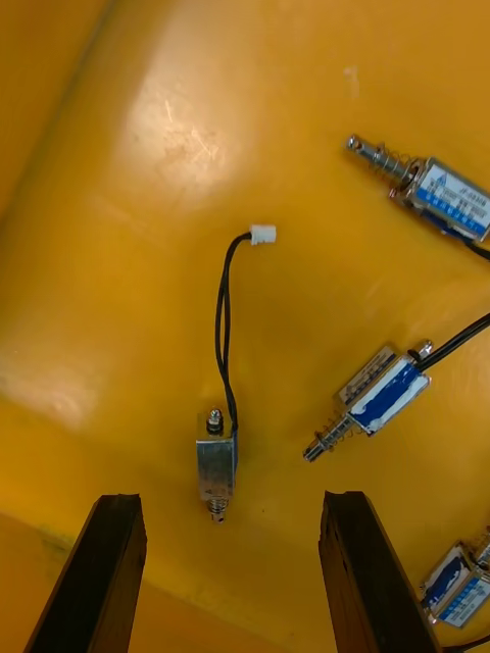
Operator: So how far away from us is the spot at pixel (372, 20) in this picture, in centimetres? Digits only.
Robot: 11.9
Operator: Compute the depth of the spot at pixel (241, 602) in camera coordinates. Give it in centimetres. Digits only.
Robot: 18.2
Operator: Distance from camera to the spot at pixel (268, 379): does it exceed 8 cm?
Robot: yes
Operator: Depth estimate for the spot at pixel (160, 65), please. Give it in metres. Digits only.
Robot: 0.122
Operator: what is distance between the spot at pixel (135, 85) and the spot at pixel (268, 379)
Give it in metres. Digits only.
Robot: 0.108
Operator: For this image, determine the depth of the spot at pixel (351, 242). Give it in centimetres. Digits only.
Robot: 13.7
